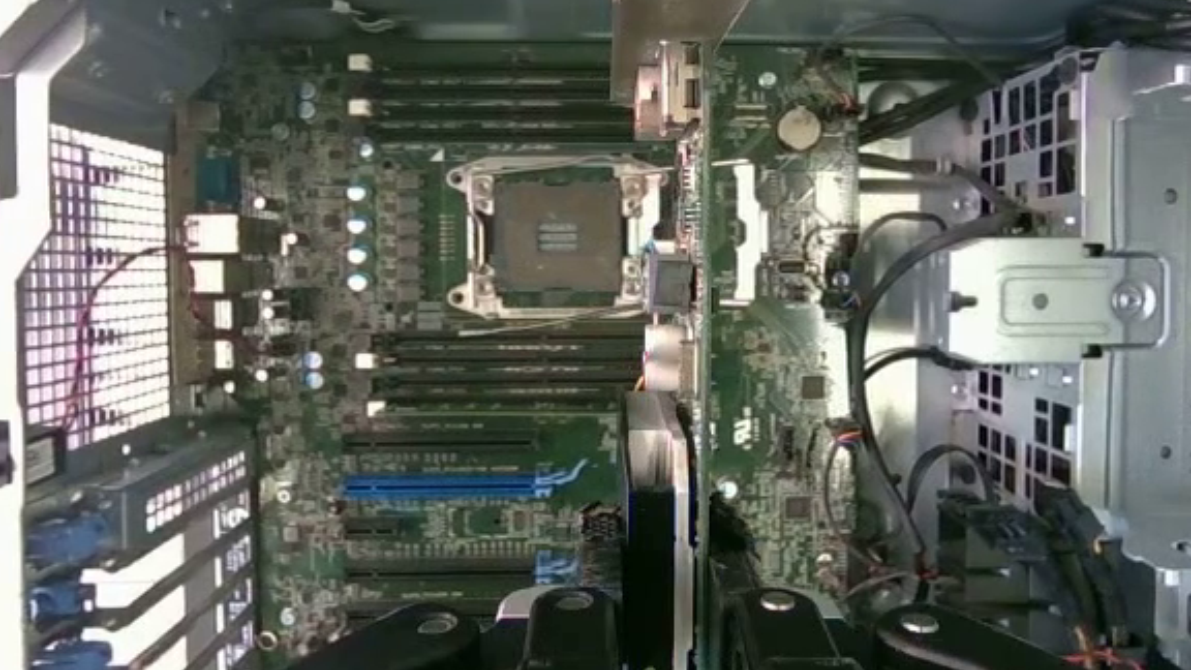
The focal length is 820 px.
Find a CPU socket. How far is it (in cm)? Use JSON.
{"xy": [557, 224], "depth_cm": 38.1}
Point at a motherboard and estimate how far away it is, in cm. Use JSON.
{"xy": [447, 259], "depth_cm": 38.1}
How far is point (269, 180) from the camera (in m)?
0.38
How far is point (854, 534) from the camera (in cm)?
39.2
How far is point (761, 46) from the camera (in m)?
0.38
